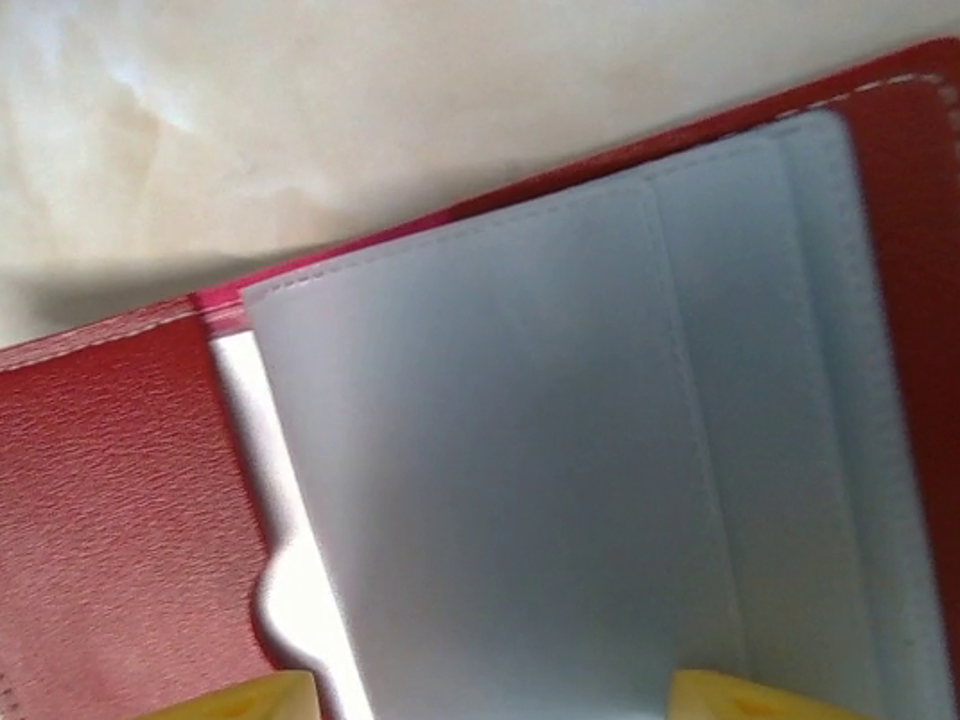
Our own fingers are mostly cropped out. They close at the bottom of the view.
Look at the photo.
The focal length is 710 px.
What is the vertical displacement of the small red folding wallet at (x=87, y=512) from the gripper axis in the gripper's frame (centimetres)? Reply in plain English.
In the wrist view, the vertical jog that puts the tool tip in line with the small red folding wallet at (x=87, y=512) is 1.3 cm up.
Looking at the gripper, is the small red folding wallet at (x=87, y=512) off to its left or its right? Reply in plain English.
Relative to my fingers, the small red folding wallet at (x=87, y=512) is on my left.
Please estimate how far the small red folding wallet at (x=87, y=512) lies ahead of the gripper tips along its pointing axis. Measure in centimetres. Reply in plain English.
Along where the gripper points, the separation between its tips and the small red folding wallet at (x=87, y=512) is 2.8 cm.
